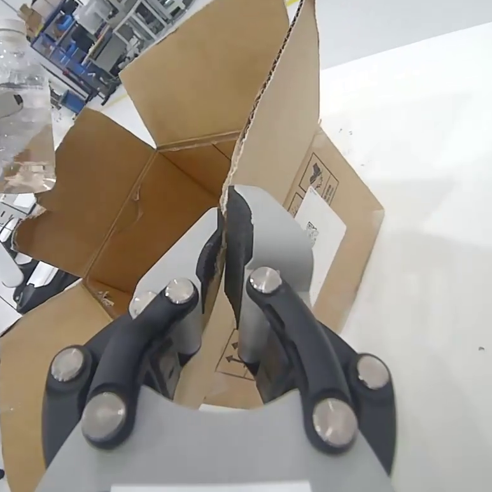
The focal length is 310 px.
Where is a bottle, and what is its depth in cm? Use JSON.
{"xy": [18, 146], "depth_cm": 31.8}
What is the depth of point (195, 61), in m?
0.321
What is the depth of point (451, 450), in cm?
21.1
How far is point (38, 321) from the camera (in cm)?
35.0
